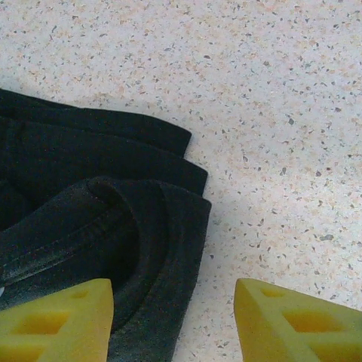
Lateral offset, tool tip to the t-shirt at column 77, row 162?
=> left 6.4cm
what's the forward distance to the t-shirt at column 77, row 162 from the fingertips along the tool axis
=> 11.8cm
